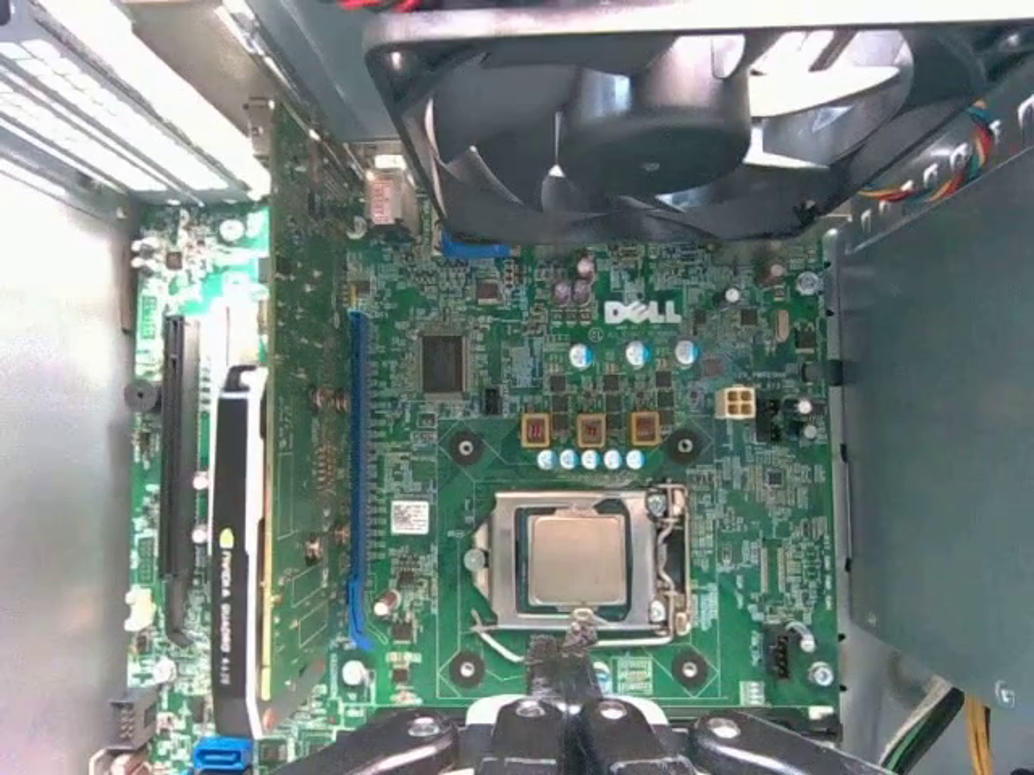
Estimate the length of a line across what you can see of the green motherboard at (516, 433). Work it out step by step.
Real size ≈ 24.4 cm
Edges: (136, 447), (828, 422)
Apparent size = √((828 − 136)² + (447 − 422)²) = 692 px
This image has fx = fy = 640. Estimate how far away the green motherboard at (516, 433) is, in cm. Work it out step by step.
Distance = focal length × real size ÷ apparent size = 640 × 24.4 ÷ 692 = 22.6 cm
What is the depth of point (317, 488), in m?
0.180
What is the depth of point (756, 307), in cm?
22.2
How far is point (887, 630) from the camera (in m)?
0.200
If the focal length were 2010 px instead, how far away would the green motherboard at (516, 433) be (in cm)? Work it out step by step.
Distance = focal length × real size ÷ apparent size = 2010 × 24.4 ÷ 692 = 70.9 cm
